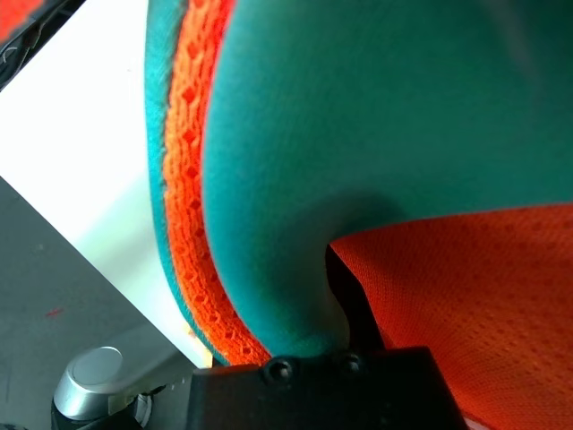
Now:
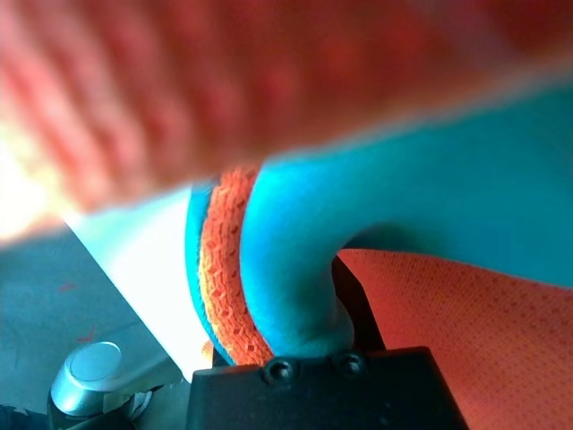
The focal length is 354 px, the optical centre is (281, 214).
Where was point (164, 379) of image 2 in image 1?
[166, 379]
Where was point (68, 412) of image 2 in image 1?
[73, 417]
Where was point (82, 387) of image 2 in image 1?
[86, 391]
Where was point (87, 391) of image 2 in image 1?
[91, 395]
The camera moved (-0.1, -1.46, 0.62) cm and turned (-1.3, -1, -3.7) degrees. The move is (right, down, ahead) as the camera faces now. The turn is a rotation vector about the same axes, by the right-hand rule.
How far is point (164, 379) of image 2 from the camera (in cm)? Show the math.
Match in image 1: (166, 379)
Lens distortion: small
Without the rotation = (166, 379) rotated by (1.3, 1, 3.7) degrees = (164, 361)
Shift in y = 361 - 379 = -18 px
Pixels from centre = 361 - 214 = 147 px
Depth = (focal length × move down - pixels from centre × move ahead) / shift = (354 × (-1.46) - 147 × 0.62) / (-18) = (-516.84 - 91.14) / (-18) = -607.98 / (-18) = 33.8 cm
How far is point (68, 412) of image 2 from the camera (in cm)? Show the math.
Match in image 1: (73, 417)
Lens distortion: small
Without the rotation = (73, 417) rotated by (1.3, 1, 3.7) degrees = (72, 391)
Shift in y = 391 - 412 = -21 px
Pixels from centre = 391 - 214 = 177 px
Depth = (focal length × move down - pixels from centre × move ahead) / shift = (354 × (-1.46) - 177 × 0.62) / (-21) = (-516.84 - 109.74) / (-21) = -626.58 / (-21) = 29.8 cm
